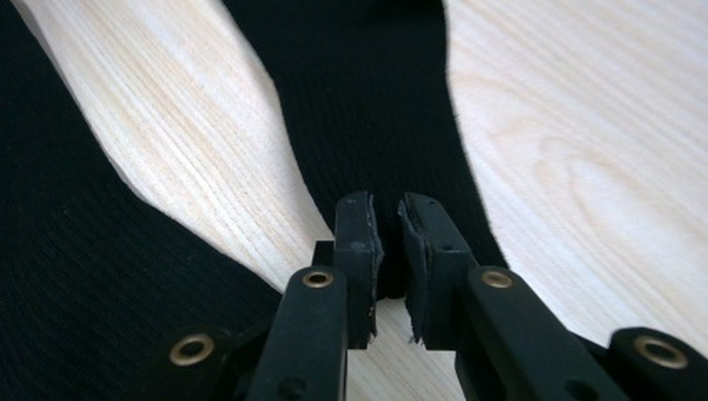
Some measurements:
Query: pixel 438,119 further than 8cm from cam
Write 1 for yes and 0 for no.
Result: 1
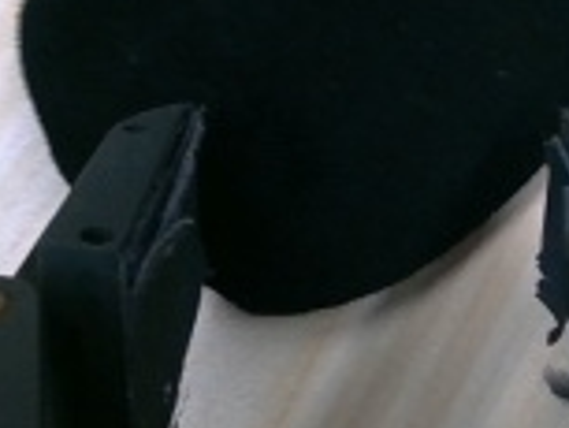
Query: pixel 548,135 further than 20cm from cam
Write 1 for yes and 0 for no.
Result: 0
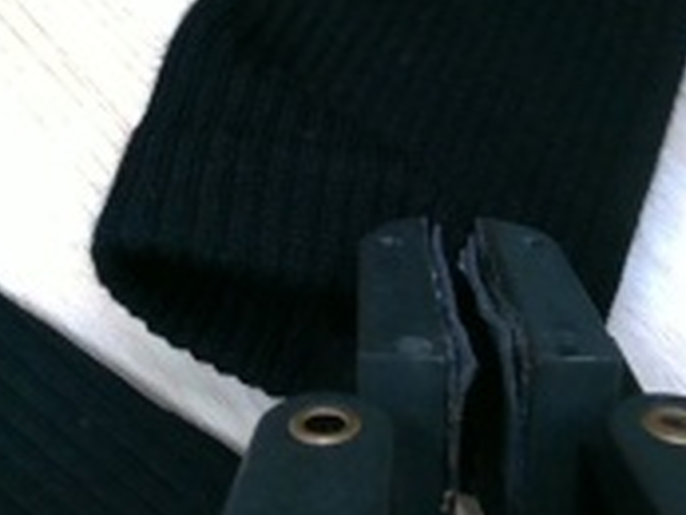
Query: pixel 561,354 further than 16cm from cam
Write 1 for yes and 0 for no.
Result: 0
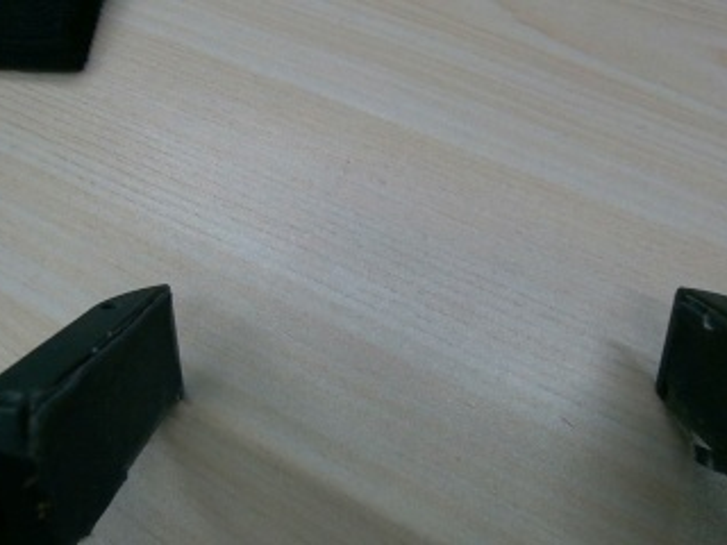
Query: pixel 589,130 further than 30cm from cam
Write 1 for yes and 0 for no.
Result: 0
